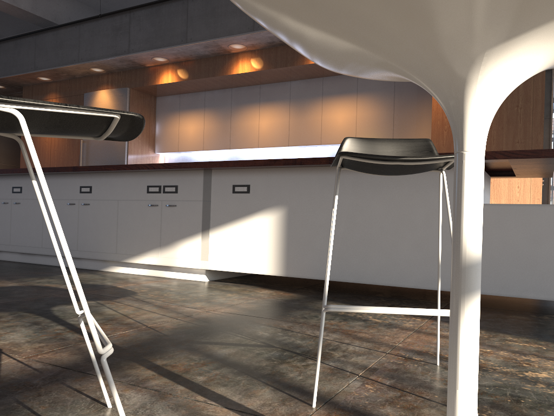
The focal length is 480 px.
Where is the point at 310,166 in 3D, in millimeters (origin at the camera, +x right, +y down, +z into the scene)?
(92, -370, 3422)

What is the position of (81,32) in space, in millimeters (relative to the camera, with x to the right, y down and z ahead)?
(-3148, -2701, 6977)

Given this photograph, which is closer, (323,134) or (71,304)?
(71,304)

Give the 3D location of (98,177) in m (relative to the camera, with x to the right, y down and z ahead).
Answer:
(-1.85, -0.38, 4.44)

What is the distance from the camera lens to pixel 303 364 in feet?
5.67

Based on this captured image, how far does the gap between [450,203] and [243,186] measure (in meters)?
1.56

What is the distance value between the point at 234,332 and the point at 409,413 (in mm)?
1054

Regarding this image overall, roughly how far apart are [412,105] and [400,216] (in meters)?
3.06

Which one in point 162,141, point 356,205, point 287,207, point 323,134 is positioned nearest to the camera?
point 356,205

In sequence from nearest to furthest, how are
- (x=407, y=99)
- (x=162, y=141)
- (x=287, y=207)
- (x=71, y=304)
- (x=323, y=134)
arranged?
(x=71, y=304), (x=287, y=207), (x=407, y=99), (x=323, y=134), (x=162, y=141)

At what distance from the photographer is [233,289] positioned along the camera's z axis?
11.6 ft

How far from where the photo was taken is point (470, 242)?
831 millimetres

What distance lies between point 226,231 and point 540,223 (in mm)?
2206

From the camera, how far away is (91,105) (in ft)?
24.5

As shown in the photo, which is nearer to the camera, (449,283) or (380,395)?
(380,395)

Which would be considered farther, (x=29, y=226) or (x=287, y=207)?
(x=29, y=226)

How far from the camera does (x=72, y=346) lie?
6.15 ft

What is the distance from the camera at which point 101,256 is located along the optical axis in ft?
14.4

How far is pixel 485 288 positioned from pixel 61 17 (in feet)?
24.8

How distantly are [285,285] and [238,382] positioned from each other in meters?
2.35

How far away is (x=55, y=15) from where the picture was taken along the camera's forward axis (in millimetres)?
7412

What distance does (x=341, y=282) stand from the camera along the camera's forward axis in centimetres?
415

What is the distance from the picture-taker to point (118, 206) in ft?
14.2
